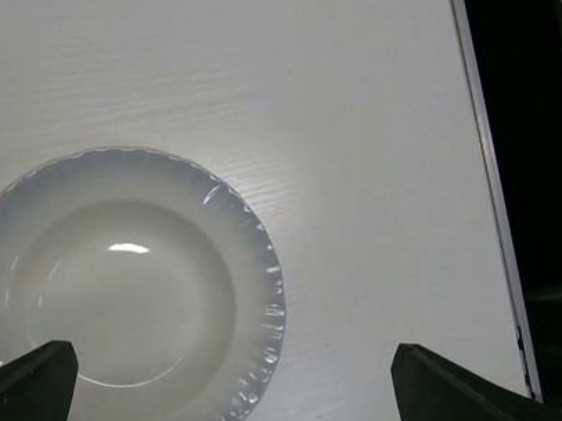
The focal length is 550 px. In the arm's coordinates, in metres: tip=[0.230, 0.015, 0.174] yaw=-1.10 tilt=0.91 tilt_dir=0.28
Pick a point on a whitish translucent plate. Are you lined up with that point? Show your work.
Whitish translucent plate: at (122, 252)
Where the gripper would land if lowered vertically: (158, 323)
Gap right in the image ≈ -0.022 m
Gap up in the image ≈ 0.044 m
Image right, in the arm's axes = (cos(yaw), sin(yaw)) = (cos(-1.10), sin(-1.10)) = (0.454, -0.891)
Image up, in the arm's axes = (-sin(yaw), cos(yaw)) = (0.891, 0.454)
Move = gap right × image right + gap up × image up = -0.022 × (0.454, -0.891) + 0.044 × (0.891, 0.454) = (0.029, 0.040) m
Goal = tip + move = (0.230, 0.015) + (0.029, 0.040) = (0.259, 0.055) m
Distance to move = √(0.029² + 0.040²) = 0.049 m
Lined up (within 0.02 m)? 0.049 ≥ 0.02, so no
